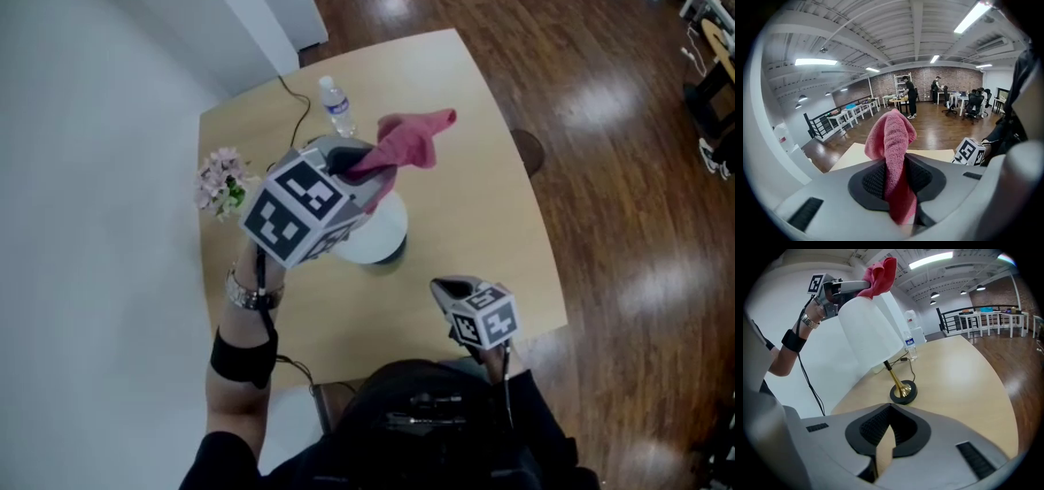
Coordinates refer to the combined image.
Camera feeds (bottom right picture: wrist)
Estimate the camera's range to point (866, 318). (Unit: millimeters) 137 millimeters
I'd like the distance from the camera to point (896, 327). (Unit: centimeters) 111.4 centimeters
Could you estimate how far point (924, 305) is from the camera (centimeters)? 366.5 centimeters
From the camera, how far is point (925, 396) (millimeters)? 257 millimeters
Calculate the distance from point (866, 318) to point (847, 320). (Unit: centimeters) 5.0 centimeters
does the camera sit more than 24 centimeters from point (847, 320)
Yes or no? no
